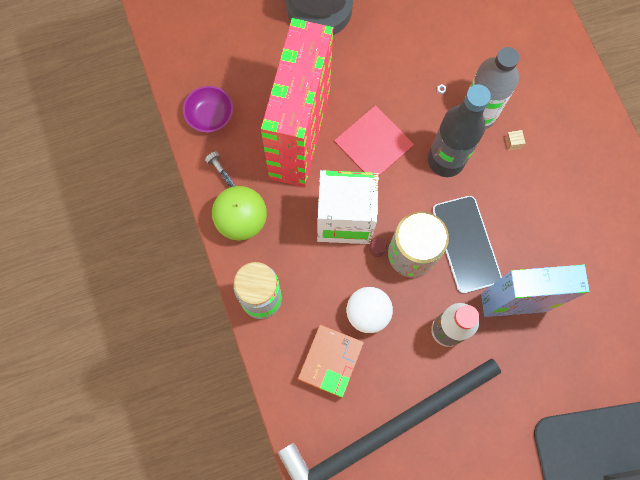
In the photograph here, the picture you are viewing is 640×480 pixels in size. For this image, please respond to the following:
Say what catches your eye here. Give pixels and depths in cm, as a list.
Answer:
- box (534, 290): 92.5 cm
- bottle (459, 133): 99.5 cm

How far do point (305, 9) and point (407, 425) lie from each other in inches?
25.36

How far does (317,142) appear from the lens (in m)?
1.156

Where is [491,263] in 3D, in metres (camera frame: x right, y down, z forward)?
(0.259, 0.035, 1.102)

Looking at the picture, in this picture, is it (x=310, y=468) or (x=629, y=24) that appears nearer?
(x=310, y=468)

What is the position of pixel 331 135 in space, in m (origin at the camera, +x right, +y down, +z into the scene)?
(0.018, -0.166, 1.159)

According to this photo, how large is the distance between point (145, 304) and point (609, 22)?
1.372m

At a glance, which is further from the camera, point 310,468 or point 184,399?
point 184,399

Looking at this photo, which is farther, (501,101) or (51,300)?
(51,300)

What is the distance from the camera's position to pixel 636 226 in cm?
112.8

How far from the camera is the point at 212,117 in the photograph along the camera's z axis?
3.806 ft

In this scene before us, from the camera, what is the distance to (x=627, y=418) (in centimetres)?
104.7

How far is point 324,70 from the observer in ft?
3.281

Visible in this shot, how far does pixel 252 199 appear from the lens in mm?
1060

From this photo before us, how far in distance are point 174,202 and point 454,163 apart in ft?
2.865

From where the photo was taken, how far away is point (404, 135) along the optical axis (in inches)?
45.51

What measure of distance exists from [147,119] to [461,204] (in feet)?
3.197

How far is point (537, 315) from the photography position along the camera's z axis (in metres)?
1.092
